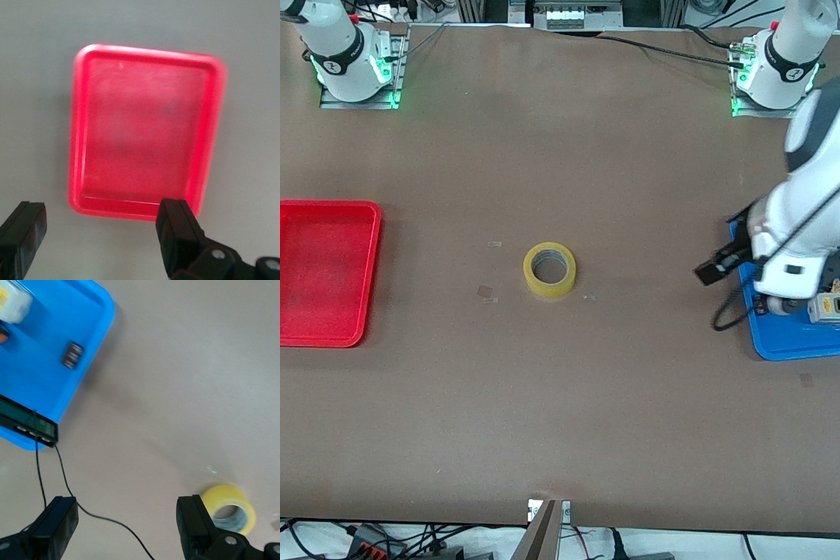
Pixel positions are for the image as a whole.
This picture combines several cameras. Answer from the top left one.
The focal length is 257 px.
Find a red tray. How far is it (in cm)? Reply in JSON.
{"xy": [144, 129], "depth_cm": 50.0}
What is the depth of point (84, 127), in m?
0.498
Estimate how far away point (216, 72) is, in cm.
44.8
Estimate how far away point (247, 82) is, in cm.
47.4
